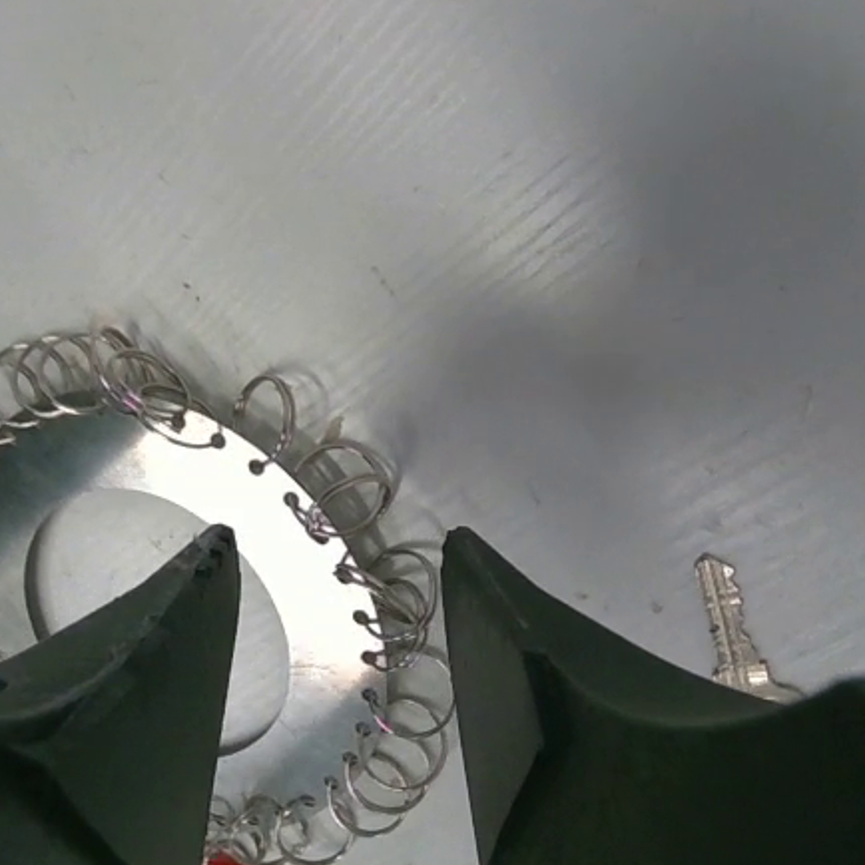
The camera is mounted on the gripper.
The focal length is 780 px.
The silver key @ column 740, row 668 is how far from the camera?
17.4cm
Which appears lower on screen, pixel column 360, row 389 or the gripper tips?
The gripper tips
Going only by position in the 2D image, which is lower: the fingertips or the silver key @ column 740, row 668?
The silver key @ column 740, row 668
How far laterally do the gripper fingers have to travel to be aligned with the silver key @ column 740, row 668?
Right: 9.0cm
